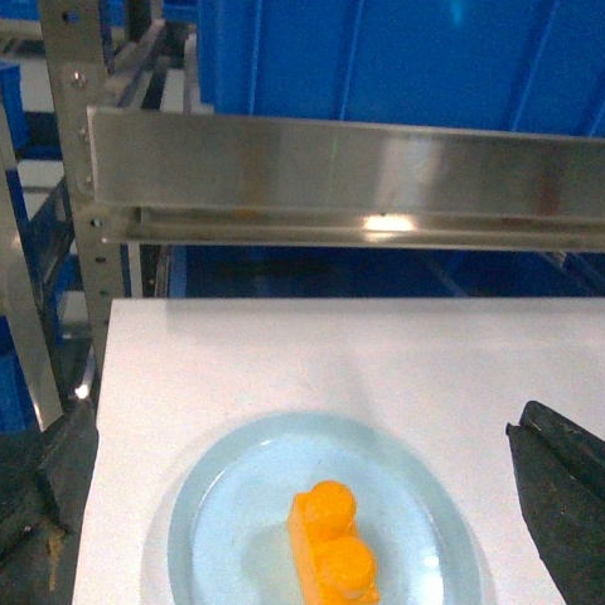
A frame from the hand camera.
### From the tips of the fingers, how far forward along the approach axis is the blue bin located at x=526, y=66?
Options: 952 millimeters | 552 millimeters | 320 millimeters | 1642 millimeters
320 millimeters

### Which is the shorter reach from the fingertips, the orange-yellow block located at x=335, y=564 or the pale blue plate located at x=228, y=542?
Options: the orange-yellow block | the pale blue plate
the orange-yellow block

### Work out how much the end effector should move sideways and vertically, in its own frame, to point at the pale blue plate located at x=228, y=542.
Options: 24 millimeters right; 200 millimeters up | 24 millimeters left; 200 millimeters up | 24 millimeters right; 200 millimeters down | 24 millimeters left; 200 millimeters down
24 millimeters left; 200 millimeters down

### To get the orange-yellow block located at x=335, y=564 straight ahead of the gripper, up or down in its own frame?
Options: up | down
down

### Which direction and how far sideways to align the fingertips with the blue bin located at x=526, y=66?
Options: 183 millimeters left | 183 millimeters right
183 millimeters right

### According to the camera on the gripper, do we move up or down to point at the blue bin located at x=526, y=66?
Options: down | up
up

